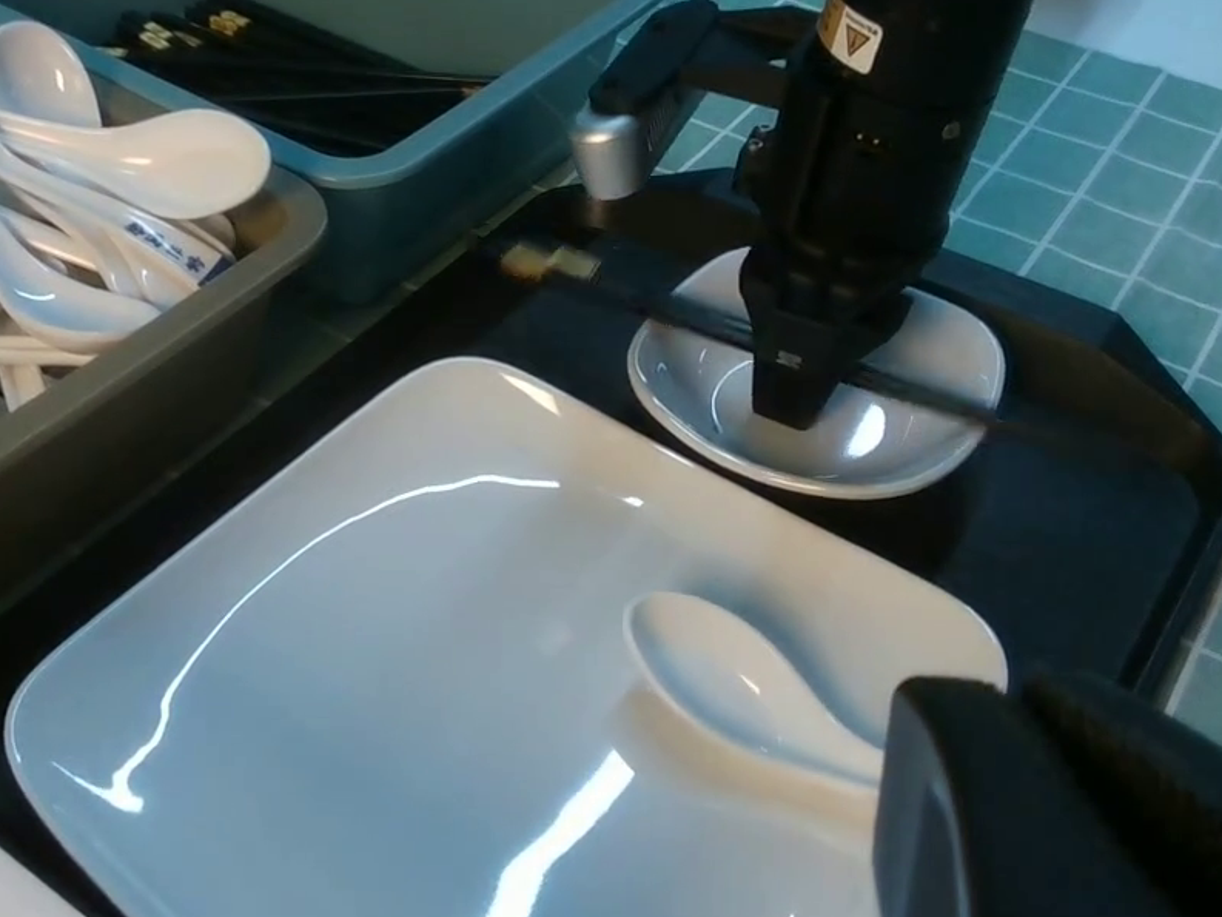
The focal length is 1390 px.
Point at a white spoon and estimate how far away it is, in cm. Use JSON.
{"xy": [723, 677], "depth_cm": 44.1}
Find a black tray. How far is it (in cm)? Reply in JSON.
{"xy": [1073, 543], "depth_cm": 49.2}
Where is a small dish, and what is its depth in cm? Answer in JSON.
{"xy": [880, 446], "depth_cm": 49.7}
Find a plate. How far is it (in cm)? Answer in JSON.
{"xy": [361, 766], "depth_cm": 41.4}
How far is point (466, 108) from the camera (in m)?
0.538
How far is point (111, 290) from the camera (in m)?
0.476
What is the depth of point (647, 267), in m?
0.606
